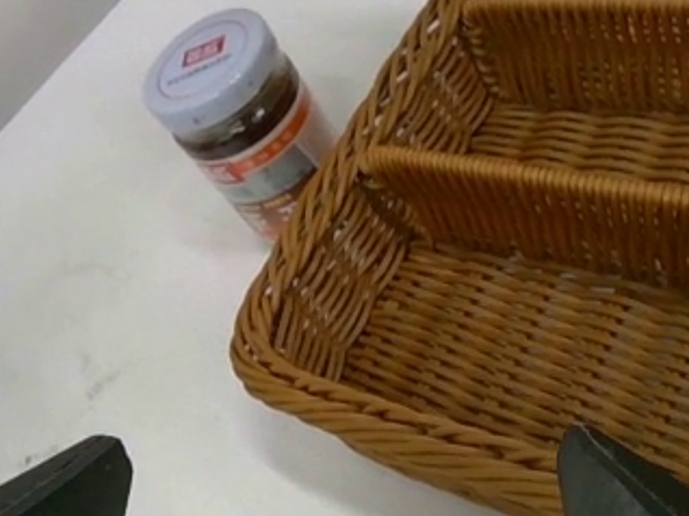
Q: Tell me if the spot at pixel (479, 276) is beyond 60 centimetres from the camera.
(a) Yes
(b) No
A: (b) No
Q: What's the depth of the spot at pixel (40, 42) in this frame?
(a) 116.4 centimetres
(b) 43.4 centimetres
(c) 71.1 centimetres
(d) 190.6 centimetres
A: (c) 71.1 centimetres
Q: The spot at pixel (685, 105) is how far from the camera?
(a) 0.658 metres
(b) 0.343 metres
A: (b) 0.343 metres
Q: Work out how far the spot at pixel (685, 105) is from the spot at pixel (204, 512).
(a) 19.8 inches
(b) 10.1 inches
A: (b) 10.1 inches
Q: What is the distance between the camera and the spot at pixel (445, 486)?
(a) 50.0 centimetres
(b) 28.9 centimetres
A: (b) 28.9 centimetres
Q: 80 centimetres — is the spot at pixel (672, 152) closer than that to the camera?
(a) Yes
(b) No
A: (a) Yes
